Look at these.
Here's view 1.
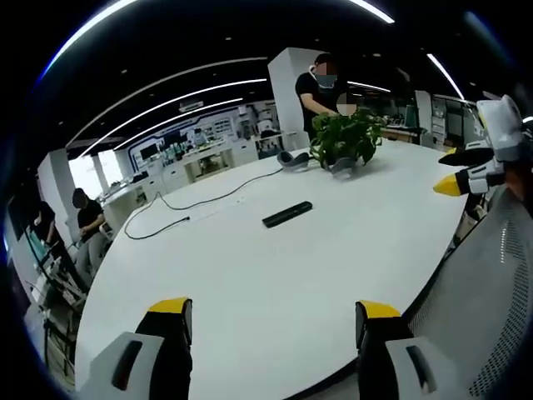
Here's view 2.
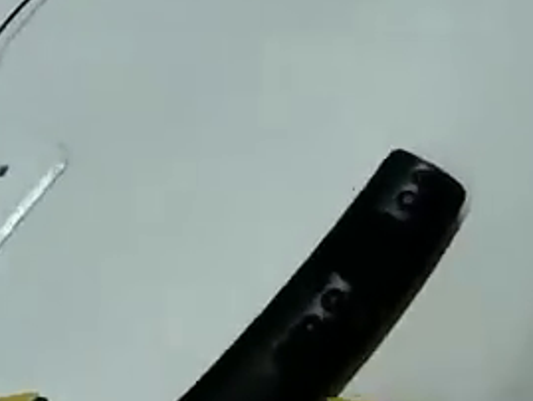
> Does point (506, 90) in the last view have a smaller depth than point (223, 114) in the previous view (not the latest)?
Yep
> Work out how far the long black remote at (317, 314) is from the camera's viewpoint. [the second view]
0.14 metres
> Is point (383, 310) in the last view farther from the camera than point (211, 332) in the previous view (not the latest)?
Nope
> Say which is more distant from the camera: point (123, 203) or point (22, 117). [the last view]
Point (22, 117)
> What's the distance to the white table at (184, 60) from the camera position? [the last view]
0.23 metres
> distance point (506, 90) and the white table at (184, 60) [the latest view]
0.18 metres
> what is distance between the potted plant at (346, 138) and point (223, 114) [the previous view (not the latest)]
4.72 metres
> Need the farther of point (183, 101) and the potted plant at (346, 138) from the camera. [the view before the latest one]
Point (183, 101)
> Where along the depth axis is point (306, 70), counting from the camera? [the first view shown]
2.26 metres
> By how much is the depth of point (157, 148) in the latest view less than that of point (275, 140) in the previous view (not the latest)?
2.96 metres
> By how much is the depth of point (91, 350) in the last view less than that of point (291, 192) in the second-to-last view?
0.46 metres
